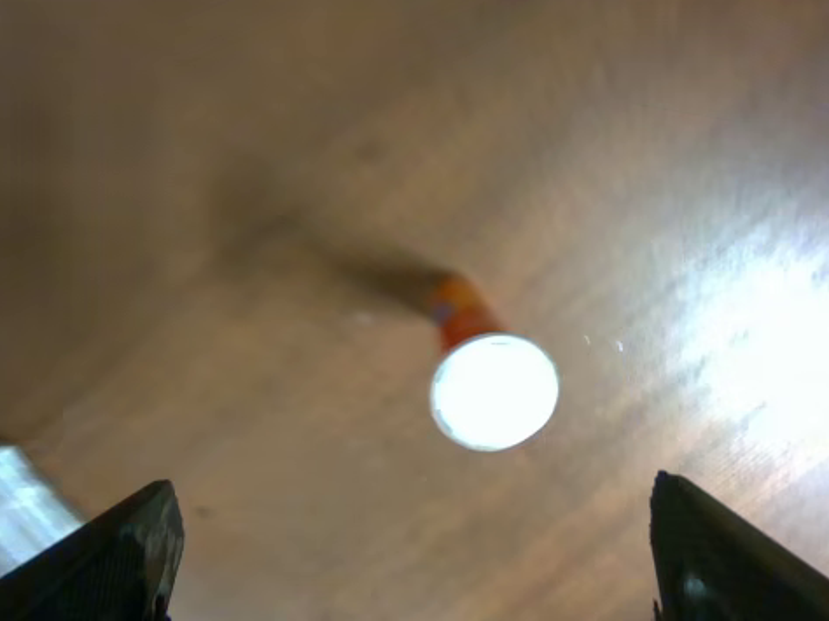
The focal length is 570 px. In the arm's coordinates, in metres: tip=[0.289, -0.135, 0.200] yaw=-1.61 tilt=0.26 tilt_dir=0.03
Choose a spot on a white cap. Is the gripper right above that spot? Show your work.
White cap: at (494, 390)
Where the gripper would land: (403, 302)
Offset right in the image ≈ 0.027 m
Offset up in the image ≈ -0.001 m
Image right, in the arm's axes = (cos(yaw), sin(yaw)) = (cos(-1.61), sin(-1.61)) = (-0.039, -0.999)
Image up, in the arm's axes = (-sin(yaw), cos(yaw)) = (0.999, -0.039)
Move = offset right × image right + offset up × image up = 0.027 × (-0.039, -0.999) + (-0.001) × (0.999, -0.039) = (-0.002, -0.027) m
New position = tip + move = (0.289, -0.135) + (-0.002, -0.027) = (0.287, -0.162) m
Length of the move = √((-0.002)² + (-0.027)²) = 0.027 m
Lined up (within 0.02 m)? 0.027 ≥ 0.02, so no
